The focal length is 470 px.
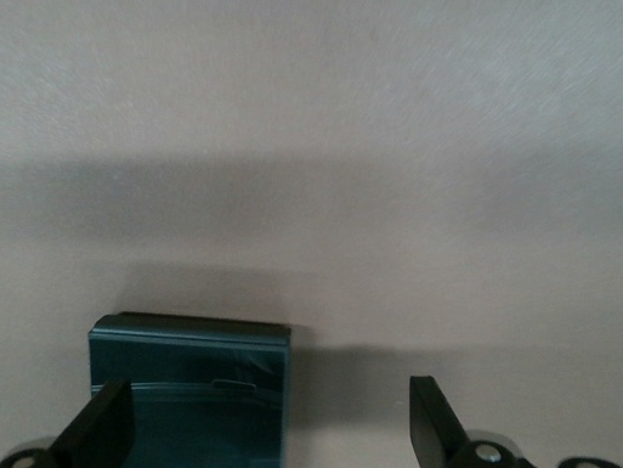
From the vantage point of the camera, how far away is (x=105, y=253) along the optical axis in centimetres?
17.3

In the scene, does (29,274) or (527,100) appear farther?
(29,274)

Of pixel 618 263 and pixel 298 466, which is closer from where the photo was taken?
pixel 618 263

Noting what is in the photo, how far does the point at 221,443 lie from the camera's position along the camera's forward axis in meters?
0.17

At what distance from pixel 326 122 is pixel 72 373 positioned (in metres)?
0.14

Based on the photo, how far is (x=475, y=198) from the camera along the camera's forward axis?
0.16 meters

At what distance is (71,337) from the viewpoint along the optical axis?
0.593 feet

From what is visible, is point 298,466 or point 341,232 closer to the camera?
point 341,232

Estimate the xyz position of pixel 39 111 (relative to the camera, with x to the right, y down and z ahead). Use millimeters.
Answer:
(-97, -44, 164)

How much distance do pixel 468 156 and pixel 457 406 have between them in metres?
0.09

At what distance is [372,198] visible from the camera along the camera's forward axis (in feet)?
0.54

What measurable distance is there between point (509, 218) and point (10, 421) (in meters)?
0.21

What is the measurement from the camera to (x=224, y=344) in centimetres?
15.9

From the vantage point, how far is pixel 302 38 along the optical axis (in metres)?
0.15

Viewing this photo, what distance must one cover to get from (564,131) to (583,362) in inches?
3.30

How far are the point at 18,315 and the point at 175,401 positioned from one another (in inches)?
2.89

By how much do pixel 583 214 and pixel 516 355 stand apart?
56 millimetres

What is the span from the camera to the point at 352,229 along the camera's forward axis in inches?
6.57

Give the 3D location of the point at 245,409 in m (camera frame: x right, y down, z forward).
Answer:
(-0.023, 0.060, 0.163)

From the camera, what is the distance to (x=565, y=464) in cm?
10.1

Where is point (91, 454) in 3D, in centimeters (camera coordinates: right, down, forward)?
(-5.6, 5.6, 12.1)
